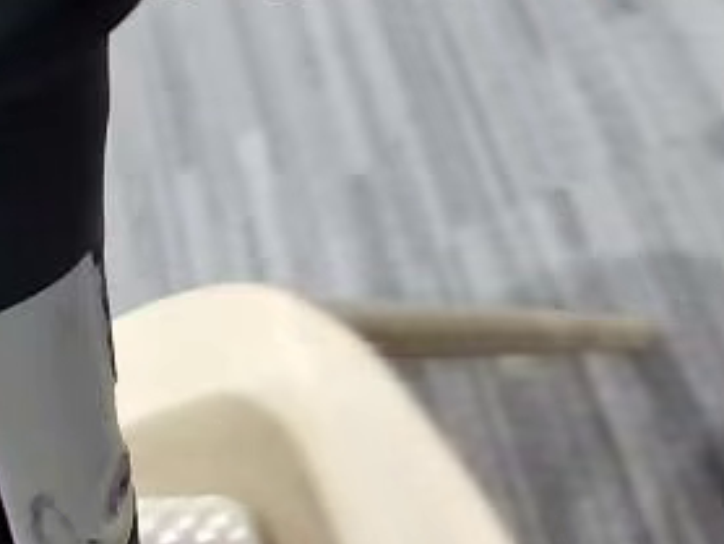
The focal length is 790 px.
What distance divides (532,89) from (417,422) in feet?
1.610

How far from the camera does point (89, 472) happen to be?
0.071 metres

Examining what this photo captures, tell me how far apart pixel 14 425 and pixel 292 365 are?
0.207 meters

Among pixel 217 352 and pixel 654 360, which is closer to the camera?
pixel 217 352

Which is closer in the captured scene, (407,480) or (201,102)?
(407,480)

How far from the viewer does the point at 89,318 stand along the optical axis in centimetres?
6.4

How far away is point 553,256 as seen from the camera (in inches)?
26.11

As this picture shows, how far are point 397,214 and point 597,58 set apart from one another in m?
0.213

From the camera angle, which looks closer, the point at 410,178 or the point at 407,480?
the point at 407,480

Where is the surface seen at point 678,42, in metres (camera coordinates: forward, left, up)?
(0.619, -0.229, 0.172)

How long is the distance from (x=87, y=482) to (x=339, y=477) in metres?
0.191

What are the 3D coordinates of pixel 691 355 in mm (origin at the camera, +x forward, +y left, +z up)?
(610, -220, -53)

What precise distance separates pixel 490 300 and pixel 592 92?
0.185m

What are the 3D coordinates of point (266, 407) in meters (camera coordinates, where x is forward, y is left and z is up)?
(0.273, 0.033, -0.045)

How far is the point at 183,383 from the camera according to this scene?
11.53 inches

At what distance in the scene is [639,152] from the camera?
2.074ft

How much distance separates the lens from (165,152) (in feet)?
2.996

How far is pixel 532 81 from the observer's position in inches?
26.74

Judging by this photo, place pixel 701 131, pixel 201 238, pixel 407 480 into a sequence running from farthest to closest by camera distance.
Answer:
pixel 201 238
pixel 701 131
pixel 407 480

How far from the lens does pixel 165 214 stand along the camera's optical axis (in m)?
0.907

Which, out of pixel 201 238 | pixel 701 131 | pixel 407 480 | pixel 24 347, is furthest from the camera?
pixel 201 238

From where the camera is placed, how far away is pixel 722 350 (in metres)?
0.600

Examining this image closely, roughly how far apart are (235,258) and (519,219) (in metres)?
0.312
